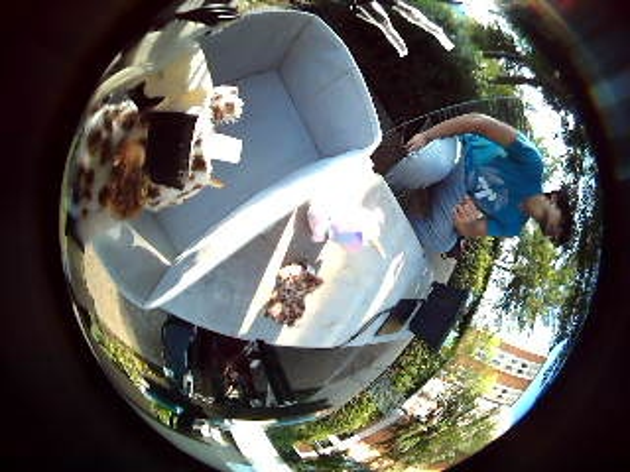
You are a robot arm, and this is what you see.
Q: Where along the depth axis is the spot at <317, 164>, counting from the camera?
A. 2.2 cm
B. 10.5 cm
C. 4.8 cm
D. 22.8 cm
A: D. 22.8 cm
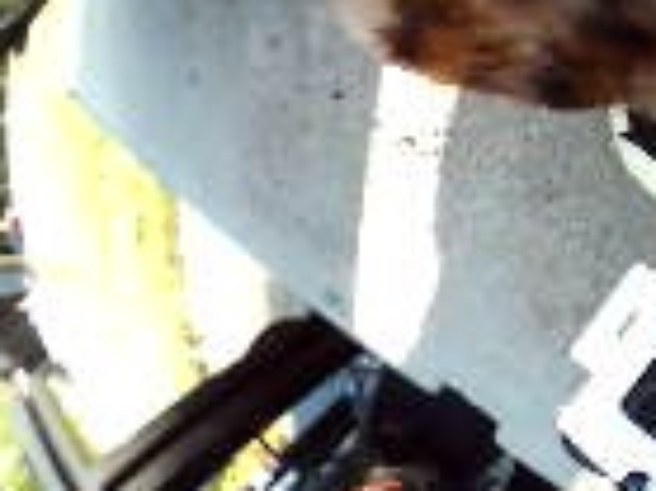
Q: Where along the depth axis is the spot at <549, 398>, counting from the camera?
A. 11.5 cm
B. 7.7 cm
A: A. 11.5 cm
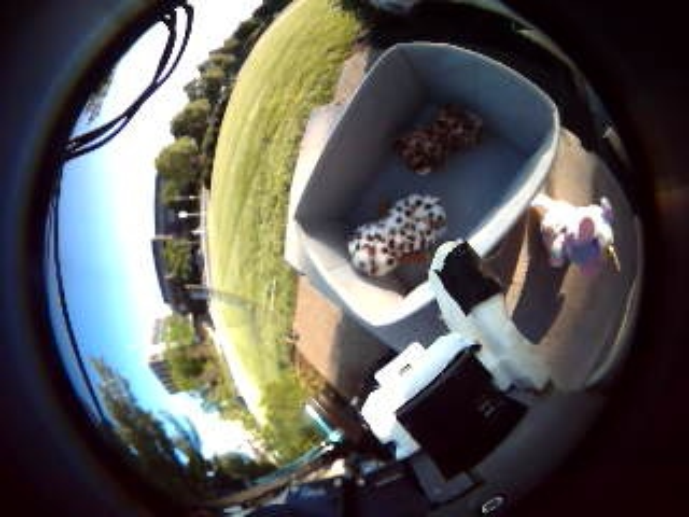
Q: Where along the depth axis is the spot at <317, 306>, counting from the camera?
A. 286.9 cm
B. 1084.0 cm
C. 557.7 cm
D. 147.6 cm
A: D. 147.6 cm
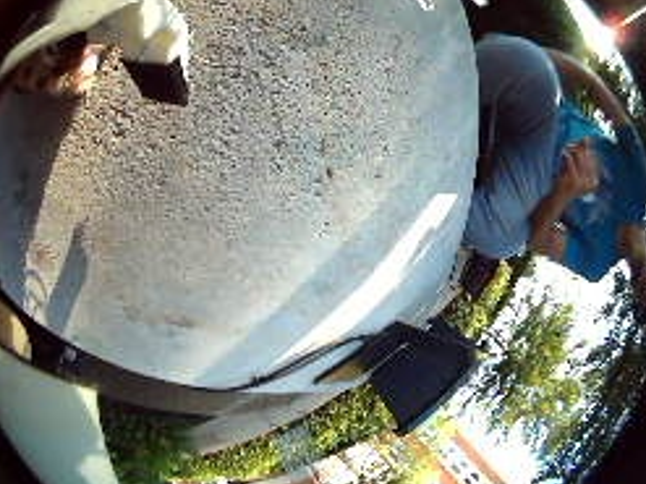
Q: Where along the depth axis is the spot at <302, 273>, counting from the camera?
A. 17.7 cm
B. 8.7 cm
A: A. 17.7 cm
